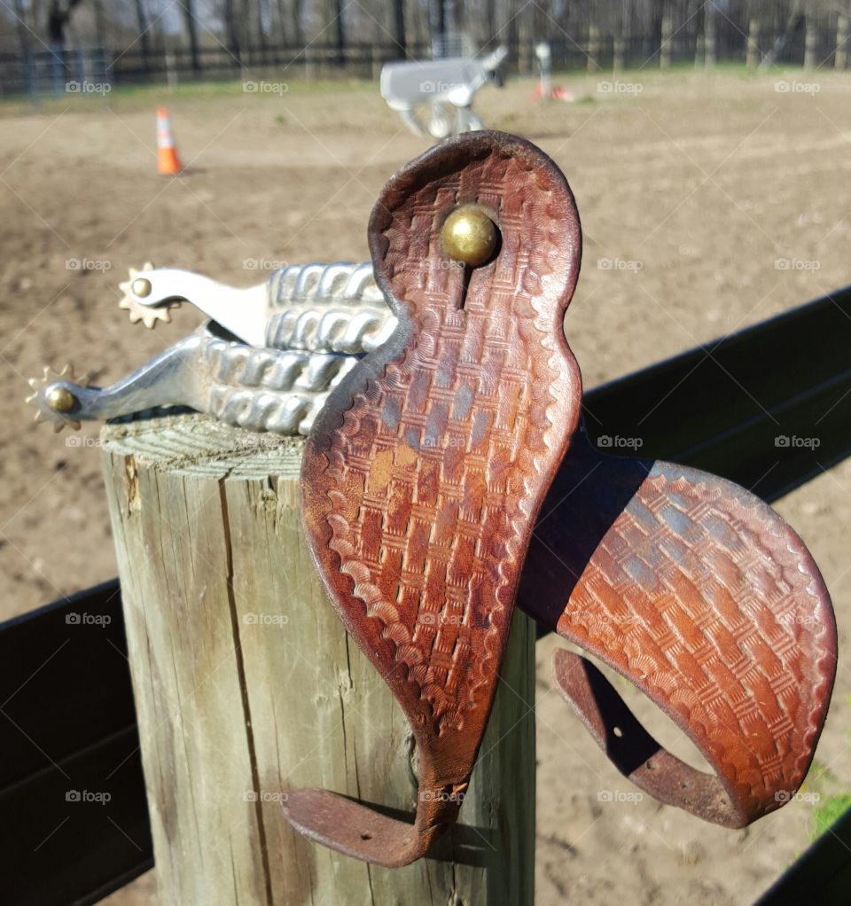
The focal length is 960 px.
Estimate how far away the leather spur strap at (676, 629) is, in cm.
27.6
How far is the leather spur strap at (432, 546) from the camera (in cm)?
27.3
